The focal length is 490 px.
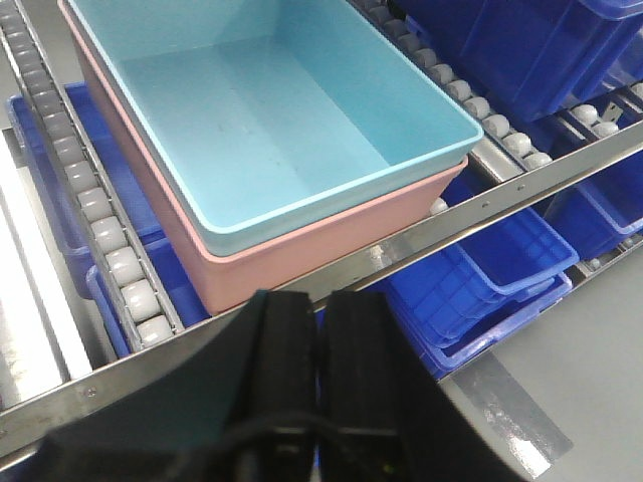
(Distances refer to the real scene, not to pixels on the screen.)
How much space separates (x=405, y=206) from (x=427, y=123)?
78mm

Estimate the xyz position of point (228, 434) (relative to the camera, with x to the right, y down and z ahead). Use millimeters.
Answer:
(-11, 28, 65)

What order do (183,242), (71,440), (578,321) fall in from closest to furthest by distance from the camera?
(71,440) < (183,242) < (578,321)

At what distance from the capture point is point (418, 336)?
93.1cm

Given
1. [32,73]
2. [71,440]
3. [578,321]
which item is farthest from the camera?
[578,321]

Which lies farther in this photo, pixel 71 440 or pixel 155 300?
pixel 155 300

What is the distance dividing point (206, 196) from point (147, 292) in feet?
0.315

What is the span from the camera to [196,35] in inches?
20.41

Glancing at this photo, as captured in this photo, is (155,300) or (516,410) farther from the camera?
(516,410)

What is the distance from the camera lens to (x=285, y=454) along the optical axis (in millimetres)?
73

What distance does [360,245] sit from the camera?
0.427m

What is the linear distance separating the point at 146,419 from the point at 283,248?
0.939 ft

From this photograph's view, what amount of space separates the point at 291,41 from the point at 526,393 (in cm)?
103.3

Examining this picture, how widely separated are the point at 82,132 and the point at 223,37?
0.168m

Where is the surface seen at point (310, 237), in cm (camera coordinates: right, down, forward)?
(0.0, 1.4, 36.3)

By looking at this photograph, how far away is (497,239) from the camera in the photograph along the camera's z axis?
103.4cm

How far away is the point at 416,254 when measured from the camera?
49.4cm

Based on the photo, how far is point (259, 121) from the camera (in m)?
0.496

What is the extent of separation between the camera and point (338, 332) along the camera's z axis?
10.0cm

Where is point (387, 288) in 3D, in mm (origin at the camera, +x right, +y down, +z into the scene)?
(151, 137, 974)

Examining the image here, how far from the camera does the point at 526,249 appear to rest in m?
1.004

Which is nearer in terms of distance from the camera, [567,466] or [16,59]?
[16,59]

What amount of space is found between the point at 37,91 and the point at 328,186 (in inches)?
12.17
